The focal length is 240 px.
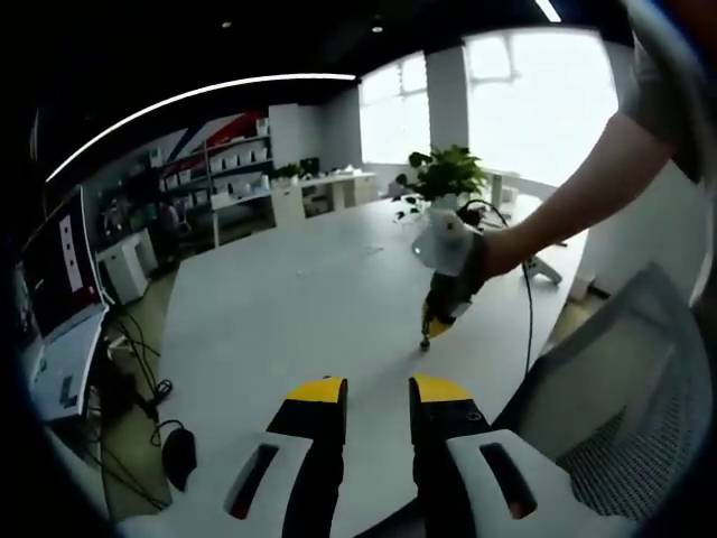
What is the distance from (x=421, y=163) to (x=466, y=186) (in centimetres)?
23.3

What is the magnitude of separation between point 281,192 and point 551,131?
339.8 centimetres

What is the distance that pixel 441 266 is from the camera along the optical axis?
279 mm

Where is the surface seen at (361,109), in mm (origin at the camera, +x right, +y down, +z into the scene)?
(-265, -3360, 4001)

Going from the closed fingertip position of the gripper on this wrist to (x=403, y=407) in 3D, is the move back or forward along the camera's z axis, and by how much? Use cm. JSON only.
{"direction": "forward", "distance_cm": 17.5}

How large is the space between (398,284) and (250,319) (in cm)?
37.2

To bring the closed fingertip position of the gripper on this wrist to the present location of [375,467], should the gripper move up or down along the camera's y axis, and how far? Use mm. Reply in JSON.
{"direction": "down", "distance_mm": 187}

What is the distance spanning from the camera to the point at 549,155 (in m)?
1.77

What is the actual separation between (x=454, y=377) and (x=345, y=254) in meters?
0.54

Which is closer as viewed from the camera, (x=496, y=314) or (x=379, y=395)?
(x=379, y=395)

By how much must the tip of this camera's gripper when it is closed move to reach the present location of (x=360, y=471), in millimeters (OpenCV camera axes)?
(-15, 191, 93)

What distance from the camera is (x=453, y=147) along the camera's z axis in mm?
938

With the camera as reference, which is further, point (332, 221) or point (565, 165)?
point (565, 165)

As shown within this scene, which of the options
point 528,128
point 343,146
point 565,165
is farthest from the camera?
point 343,146

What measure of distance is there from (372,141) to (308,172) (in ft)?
4.72

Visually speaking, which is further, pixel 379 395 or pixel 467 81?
pixel 467 81

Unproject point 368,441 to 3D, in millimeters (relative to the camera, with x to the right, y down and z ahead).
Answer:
(-8, 218, 256)

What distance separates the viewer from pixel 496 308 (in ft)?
1.56

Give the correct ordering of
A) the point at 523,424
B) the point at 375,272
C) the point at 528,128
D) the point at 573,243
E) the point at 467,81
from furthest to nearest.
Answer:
the point at 467,81
the point at 528,128
the point at 573,243
the point at 375,272
the point at 523,424

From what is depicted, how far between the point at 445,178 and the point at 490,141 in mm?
2110

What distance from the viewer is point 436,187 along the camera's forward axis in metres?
0.98

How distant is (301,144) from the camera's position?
5.32 metres

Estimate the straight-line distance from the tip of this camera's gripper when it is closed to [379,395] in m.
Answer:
0.24

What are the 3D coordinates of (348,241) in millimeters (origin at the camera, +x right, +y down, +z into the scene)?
(-94, -121, 874)

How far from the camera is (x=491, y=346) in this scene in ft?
1.25

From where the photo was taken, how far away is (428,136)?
9.882 feet

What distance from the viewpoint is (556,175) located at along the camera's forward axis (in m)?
1.81
